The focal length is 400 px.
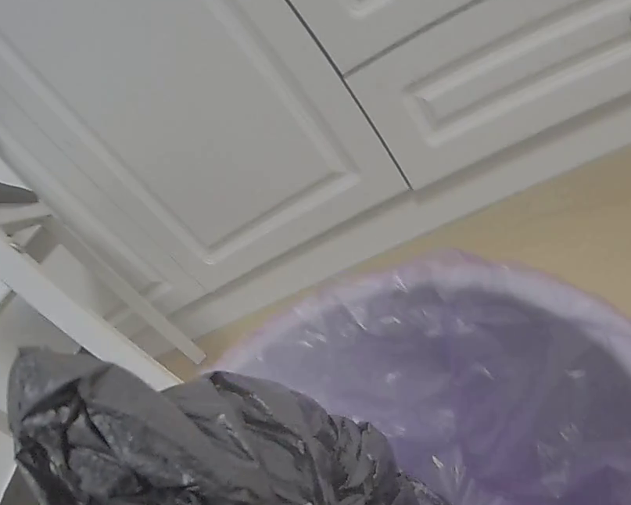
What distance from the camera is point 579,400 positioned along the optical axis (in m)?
0.109

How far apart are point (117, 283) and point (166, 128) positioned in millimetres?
277

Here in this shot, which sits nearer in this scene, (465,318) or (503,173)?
(465,318)

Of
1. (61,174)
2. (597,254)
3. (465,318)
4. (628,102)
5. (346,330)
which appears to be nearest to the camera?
(465,318)

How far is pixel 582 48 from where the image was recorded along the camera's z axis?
16.33 inches

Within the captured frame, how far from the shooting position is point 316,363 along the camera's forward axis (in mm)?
199

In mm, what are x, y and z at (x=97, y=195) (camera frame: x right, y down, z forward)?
(-353, -101, 618)

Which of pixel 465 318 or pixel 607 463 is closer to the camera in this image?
pixel 607 463

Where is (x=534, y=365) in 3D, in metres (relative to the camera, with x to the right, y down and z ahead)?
(0.078, 0.038, 0.129)

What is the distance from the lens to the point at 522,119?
48.0 centimetres

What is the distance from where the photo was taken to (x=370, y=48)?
45.8 cm

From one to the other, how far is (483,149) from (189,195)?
42.4cm

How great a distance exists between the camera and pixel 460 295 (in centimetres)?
15.1

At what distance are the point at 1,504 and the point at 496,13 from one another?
4.132ft

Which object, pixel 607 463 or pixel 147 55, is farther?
pixel 147 55

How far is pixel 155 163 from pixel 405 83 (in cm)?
36.3

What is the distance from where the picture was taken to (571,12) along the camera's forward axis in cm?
39.4

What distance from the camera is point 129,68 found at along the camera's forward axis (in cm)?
49.3

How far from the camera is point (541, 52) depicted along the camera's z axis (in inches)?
16.86

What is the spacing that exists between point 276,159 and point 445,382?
44.4 cm

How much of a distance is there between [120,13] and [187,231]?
33.6 cm

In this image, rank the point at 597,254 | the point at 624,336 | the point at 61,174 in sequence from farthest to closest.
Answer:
the point at 61,174, the point at 597,254, the point at 624,336

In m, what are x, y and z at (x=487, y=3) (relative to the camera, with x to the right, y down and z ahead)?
(0.190, -0.284, 0.407)
